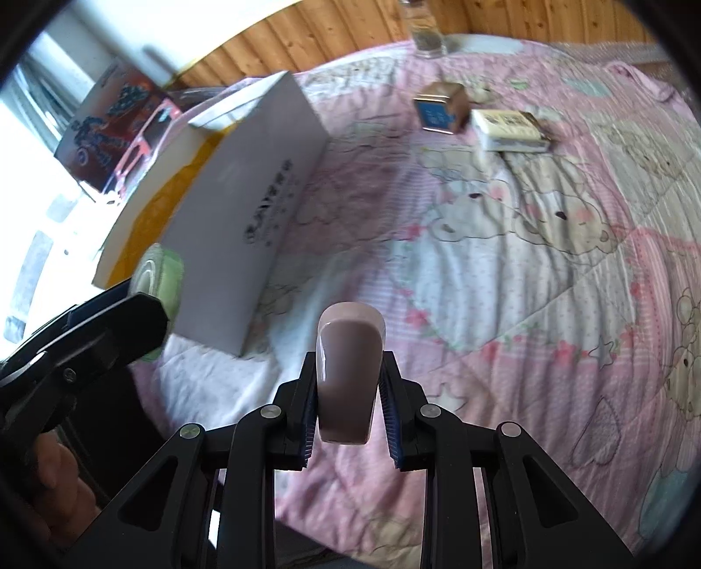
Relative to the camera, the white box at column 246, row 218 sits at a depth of 22.5 centimetres.
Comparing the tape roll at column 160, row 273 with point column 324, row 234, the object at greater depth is point column 324, row 234.
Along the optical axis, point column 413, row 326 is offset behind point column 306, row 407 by 10.8 centimetres.
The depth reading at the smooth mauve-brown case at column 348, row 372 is 9.0 centimetres.
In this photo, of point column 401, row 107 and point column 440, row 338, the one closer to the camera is point column 440, row 338.
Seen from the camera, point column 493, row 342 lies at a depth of 16.1 centimetres.
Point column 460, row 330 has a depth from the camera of 17.5 centimetres.
